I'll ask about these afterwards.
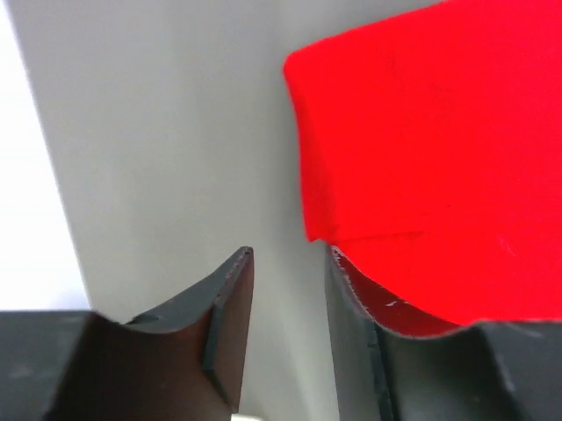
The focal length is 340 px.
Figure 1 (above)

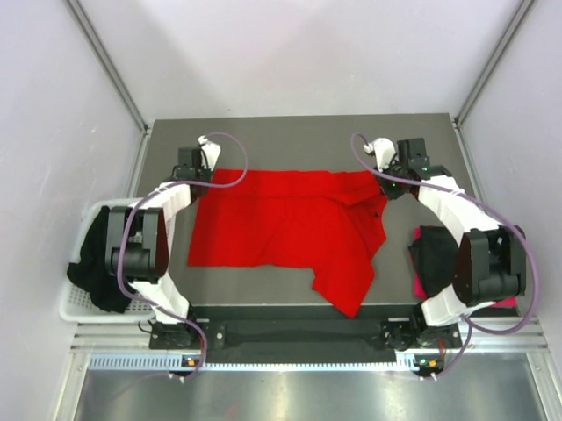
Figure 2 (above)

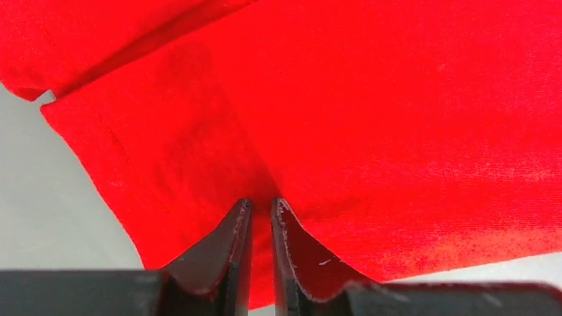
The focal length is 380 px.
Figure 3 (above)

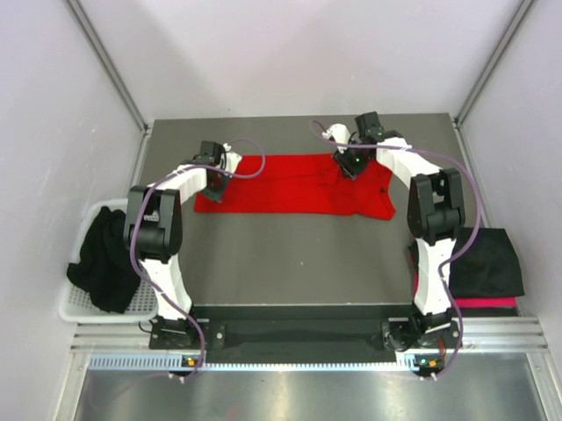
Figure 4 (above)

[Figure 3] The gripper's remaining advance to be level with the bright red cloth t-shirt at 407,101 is 0.011 meters.
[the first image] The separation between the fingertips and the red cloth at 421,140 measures 0.087 meters.
